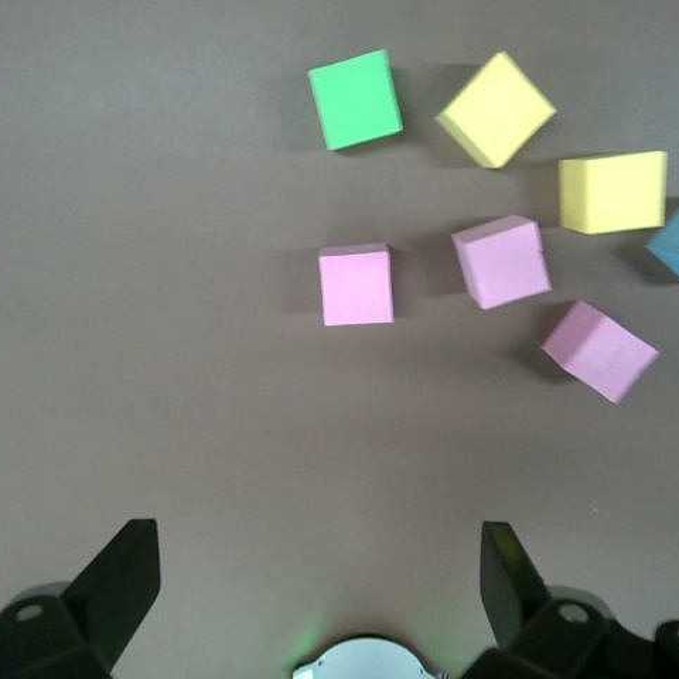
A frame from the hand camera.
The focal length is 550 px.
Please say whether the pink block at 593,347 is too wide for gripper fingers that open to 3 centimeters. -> yes
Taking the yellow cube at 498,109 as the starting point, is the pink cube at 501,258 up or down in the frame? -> down
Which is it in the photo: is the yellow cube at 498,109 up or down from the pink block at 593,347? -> up
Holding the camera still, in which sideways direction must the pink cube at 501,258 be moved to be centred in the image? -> left
